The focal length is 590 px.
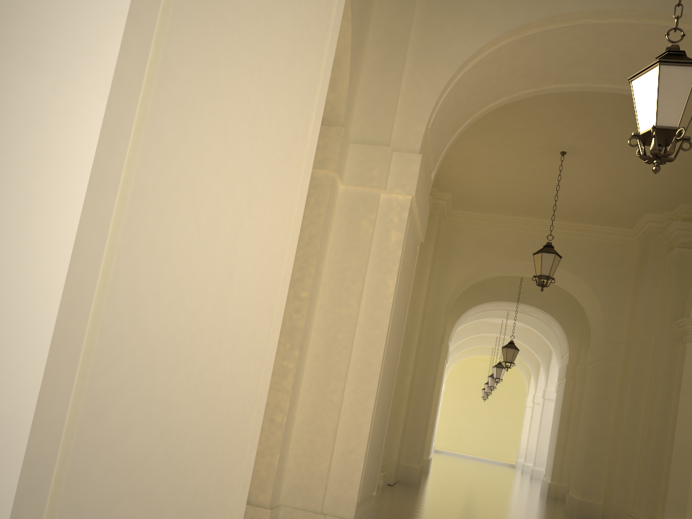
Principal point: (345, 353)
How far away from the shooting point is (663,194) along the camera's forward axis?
11.4 m

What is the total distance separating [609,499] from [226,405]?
12193mm

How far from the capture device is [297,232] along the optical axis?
8.56 ft

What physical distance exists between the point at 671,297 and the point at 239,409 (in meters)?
11.6

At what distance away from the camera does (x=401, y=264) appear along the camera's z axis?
5.87 m

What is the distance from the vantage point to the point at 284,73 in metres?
2.18

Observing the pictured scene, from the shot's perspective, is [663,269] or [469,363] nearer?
[663,269]

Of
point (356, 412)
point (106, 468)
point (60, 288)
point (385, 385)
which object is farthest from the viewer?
point (385, 385)

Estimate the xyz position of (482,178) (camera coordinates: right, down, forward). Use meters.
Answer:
(2.80, -3.61, 12.19)

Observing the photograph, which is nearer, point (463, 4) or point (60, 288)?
point (60, 288)

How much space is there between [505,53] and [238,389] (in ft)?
18.1

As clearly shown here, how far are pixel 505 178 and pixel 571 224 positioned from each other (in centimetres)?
261

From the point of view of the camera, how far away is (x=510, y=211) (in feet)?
44.7

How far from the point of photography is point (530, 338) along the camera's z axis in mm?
26838

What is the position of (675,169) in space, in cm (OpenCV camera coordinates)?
(577, -323, 1037)

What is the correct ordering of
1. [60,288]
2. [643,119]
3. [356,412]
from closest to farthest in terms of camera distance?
1. [60,288]
2. [643,119]
3. [356,412]

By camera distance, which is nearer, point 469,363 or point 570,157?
point 570,157

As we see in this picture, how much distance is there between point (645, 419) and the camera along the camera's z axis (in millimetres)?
11873

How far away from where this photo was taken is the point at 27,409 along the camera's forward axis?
1.20 meters

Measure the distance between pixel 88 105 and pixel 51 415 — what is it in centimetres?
66

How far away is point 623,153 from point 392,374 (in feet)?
21.9

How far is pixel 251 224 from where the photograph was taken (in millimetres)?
2096

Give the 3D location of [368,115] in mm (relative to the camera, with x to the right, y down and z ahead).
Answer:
(225, -2370, 5876)
